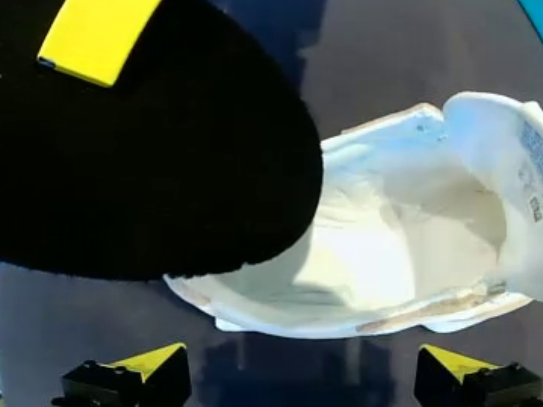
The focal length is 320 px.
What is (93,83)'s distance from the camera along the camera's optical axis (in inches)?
2.48

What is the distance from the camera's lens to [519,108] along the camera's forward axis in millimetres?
68

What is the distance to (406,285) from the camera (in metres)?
0.186

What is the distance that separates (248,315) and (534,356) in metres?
0.241

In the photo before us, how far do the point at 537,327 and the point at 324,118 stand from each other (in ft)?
0.824

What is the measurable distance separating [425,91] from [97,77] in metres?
0.265

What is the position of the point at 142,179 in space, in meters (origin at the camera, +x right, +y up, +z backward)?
(-0.031, 0.006, -0.072)

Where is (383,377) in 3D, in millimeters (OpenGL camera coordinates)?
(75, -119, -185)

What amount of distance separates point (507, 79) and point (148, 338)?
16.14 inches

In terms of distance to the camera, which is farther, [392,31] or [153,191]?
[392,31]

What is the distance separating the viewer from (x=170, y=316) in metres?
0.211

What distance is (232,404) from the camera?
7.46 inches

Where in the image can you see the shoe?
(434, 242)

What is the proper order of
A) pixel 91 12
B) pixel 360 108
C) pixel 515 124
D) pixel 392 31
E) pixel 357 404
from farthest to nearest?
pixel 392 31
pixel 360 108
pixel 357 404
pixel 515 124
pixel 91 12

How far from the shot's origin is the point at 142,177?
2.82 inches

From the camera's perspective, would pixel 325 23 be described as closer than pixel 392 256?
No

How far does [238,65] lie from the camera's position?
0.276 feet

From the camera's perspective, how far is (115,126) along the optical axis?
67 mm
